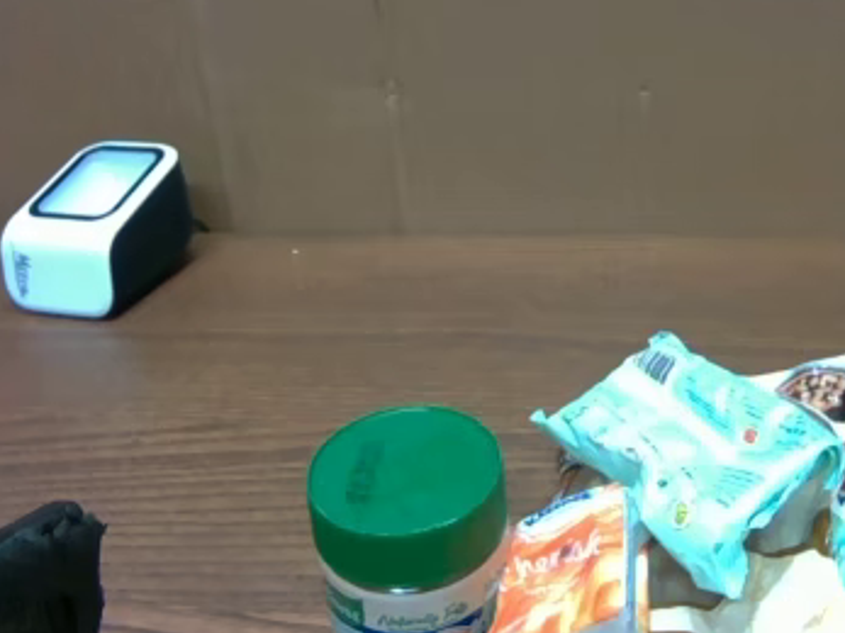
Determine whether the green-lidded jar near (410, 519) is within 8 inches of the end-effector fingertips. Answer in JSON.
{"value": true}
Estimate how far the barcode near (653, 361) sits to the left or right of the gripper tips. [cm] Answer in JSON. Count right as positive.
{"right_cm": 5.8}
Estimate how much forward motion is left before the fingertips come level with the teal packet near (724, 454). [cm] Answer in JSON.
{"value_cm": 16.0}
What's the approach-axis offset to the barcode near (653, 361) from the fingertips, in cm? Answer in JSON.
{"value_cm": 21.9}
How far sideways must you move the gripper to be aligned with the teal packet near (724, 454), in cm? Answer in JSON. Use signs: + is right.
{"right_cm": 7.5}
